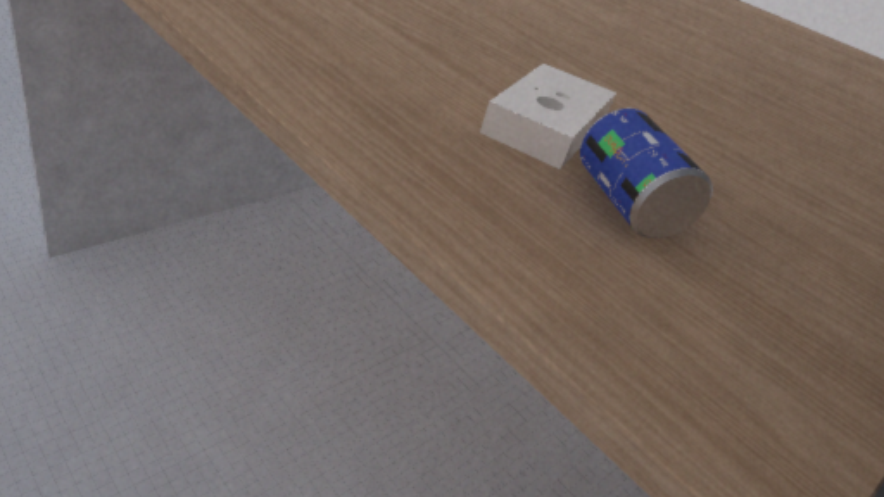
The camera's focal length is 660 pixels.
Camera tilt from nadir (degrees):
53
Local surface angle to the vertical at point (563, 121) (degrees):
89
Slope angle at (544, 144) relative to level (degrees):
90
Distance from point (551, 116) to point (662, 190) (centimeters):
15.4
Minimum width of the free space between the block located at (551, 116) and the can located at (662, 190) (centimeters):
0.9
